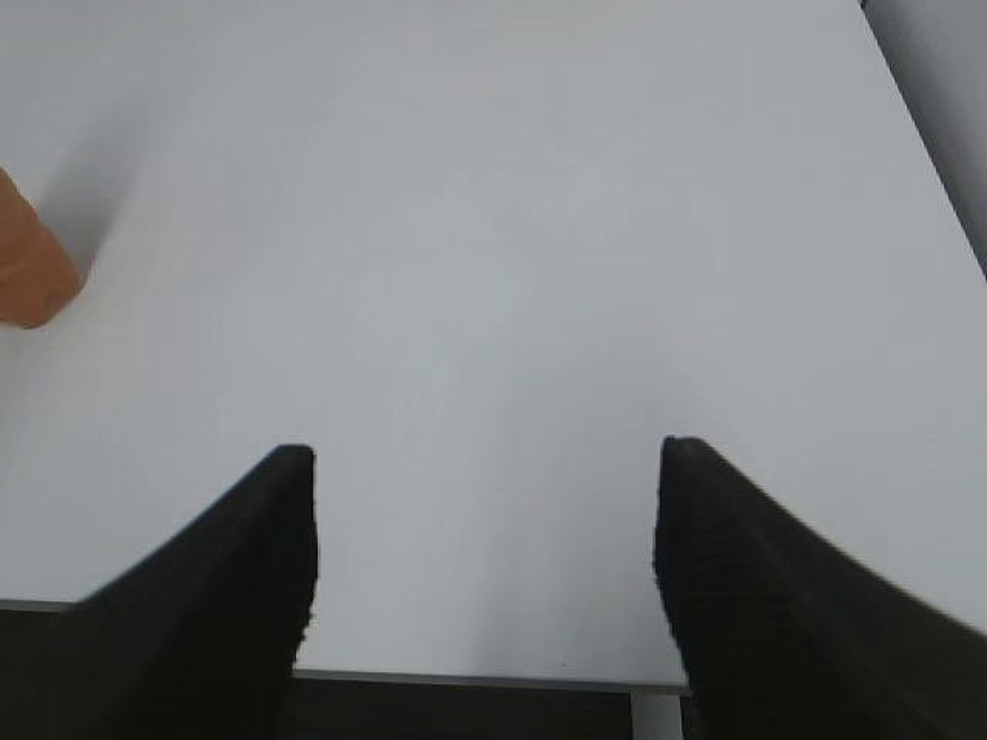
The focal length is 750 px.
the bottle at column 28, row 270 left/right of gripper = left
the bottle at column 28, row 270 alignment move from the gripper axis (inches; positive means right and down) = -9.9, 2.7
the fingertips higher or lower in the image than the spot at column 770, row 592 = higher
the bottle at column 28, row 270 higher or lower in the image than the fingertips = higher
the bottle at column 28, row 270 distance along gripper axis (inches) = 12.3
